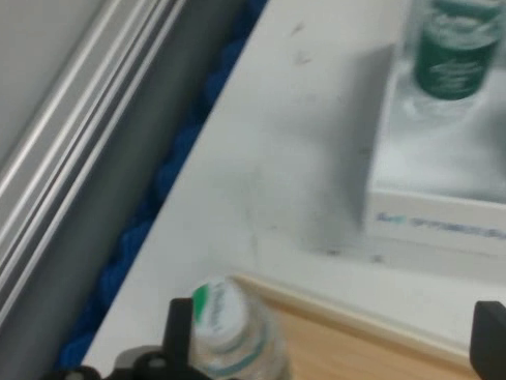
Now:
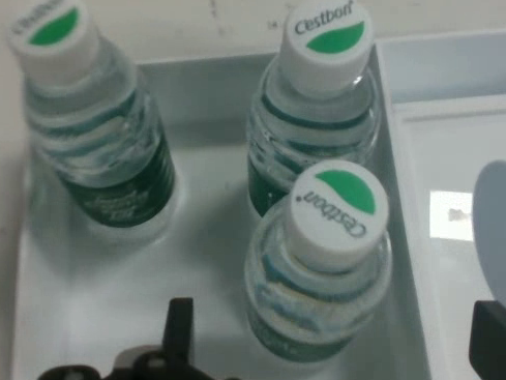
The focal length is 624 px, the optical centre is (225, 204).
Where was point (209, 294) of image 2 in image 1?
[490, 166]
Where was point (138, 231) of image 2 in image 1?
[448, 110]
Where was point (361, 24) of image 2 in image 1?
out of view
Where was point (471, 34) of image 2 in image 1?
out of view
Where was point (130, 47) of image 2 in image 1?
out of view
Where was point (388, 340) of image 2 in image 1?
out of view
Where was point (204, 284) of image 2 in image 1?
[487, 159]
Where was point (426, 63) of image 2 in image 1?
out of view
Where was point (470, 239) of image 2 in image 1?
out of view
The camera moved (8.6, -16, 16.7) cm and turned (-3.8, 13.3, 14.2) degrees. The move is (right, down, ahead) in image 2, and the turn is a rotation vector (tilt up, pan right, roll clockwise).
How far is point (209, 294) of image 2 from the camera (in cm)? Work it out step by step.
In image 1: (490, 166)
Lens distortion: small
Without the rotation = (490, 166) rotated by (3.8, -13.3, -14.2) degrees = (314, 85)
Disparity in y = 85 - 294 = -209 px
Pixels from centre = 85 - 204 = -119 px
Depth = (focal length * move down - pixels from centre * move ahead) / disparity = (624 * (-16) - (-119) * 16.7) / (-209) = (-9984 - (-1987.3)) / (-209) = -7996.7 / (-209) = 38.3 cm
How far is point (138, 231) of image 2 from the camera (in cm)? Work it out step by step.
In image 1: (448, 110)
Lens distortion: small
Without the rotation = (448, 110) rotated by (3.8, -13.3, -14.2) degrees = (265, 40)
Disparity in y = 40 - 231 = -191 px
Pixels from centre = 40 - 204 = -164 px
Depth = (focal length * move down - pixels from centre * move ahead) / disparity = (624 * (-16) - (-164) * 16.7) / (-191) = (-9984 - (-2738.8)) / (-191) = -7245.2 / (-191) = 37.9 cm
